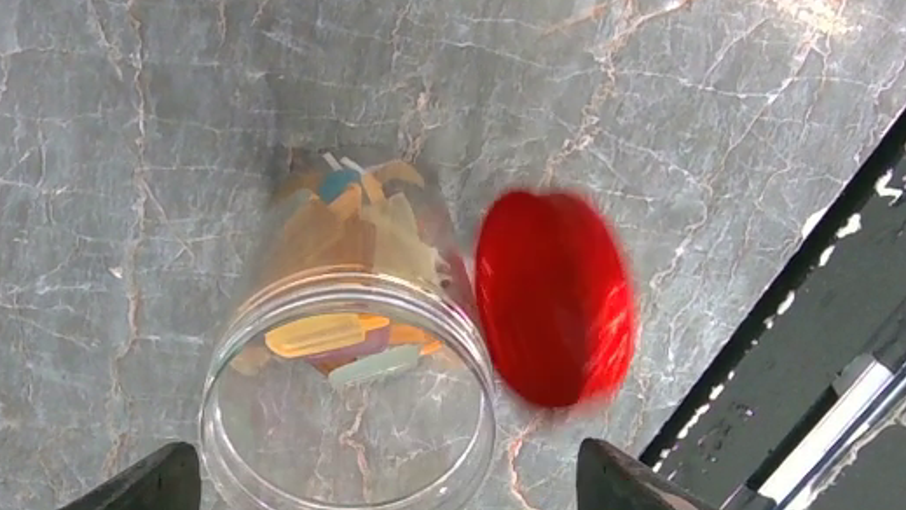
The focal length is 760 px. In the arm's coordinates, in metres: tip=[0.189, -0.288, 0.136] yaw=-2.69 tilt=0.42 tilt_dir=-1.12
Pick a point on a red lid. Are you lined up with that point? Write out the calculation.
Red lid: at (554, 289)
Going straight down, the gripper lands at: (387, 249)
Error right in the picture ≈ 0.042 m
Error up in the picture ≈ 0.012 m (as if seen from straight overhead; perspective puts the point's pixel below the landing spot)
Picture right, in the arm's axes = (cos(yaw), sin(yaw)) = (cos(-2.69), sin(-2.69)) = (-0.900, -0.436)
Picture up, in the arm's axes = (-sin(yaw), cos(yaw)) = (0.436, -0.900)
Move = error right * picture right + error up * picture up = 0.042 * (-0.900, -0.436) + 0.012 * (0.436, -0.900) = (-0.033, -0.029) m
New position = tip + move = (0.189, -0.288) + (-0.033, -0.029) = (0.156, -0.317) m
Length of the move = sqrt((-0.033)^2 + (-0.029)^2) = 0.044 m
Lined up (within 0.02 m)? 0.044 >= 0.02, so no
